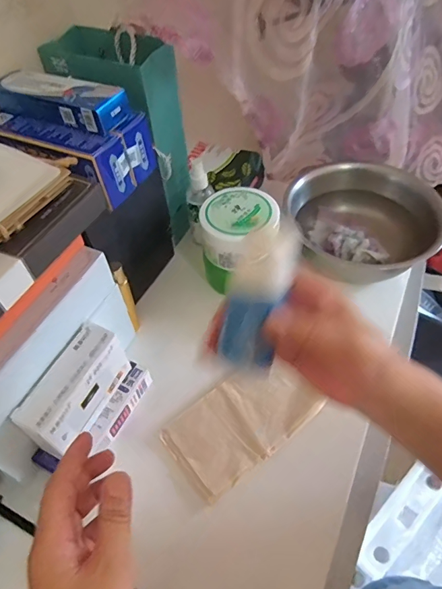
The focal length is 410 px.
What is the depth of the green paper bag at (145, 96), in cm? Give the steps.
Edges: (43, 44), (185, 233)
True span ~ 30.3 cm
Apparent span = sqrt((185 - 43)**2 + (233 - 44)**2) = 236 px
Distance from the camera = focal length * true span / apparent span = 410 * 30.3 / 236 = 52.6 cm
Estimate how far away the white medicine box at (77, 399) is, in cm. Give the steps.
Edges: (117, 337), (33, 441)
True span ~ 12.9 cm
Apparent span = sqrt((117 - 33)**2 + (441 - 337)**2) = 134 px
Distance from the camera = focal length * true span / apparent span = 410 * 12.9 / 134 = 39.5 cm
